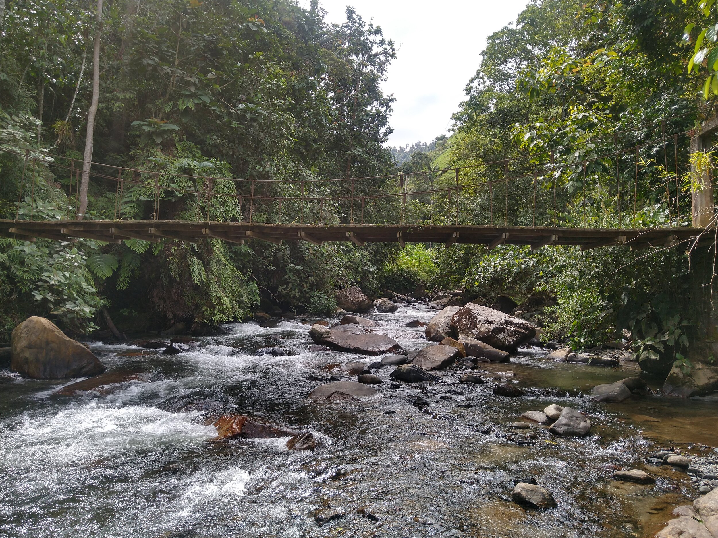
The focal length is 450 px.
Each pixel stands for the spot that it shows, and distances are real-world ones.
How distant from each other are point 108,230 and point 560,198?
45.7 feet

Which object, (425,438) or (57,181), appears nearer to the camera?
(425,438)

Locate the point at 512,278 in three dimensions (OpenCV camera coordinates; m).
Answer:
(3.64, 0.22, 10.71)

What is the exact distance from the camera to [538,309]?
37.7 feet

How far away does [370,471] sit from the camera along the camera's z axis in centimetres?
353

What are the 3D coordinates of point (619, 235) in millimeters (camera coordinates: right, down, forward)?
(3214, -418, 5562)

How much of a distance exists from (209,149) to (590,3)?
30.8 feet

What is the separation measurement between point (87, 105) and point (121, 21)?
2.10m

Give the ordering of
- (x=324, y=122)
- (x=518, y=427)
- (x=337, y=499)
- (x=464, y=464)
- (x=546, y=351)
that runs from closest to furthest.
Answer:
(x=337, y=499) < (x=464, y=464) < (x=518, y=427) < (x=546, y=351) < (x=324, y=122)

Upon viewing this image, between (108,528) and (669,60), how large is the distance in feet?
26.0

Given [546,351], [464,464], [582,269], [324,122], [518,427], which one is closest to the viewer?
[464,464]

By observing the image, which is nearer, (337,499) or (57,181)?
(337,499)

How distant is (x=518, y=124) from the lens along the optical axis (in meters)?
7.41

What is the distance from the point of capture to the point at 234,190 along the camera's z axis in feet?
34.7

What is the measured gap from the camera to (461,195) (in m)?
19.9

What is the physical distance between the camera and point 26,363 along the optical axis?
617 cm

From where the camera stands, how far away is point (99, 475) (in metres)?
3.51

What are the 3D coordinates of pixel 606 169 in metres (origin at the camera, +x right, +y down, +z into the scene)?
(3.52, -1.41, 6.39)

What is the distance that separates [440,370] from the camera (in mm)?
6996

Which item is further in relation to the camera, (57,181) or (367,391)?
(57,181)

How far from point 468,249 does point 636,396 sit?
34.1ft

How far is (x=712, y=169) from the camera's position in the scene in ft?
16.5

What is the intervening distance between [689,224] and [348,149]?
13617 mm
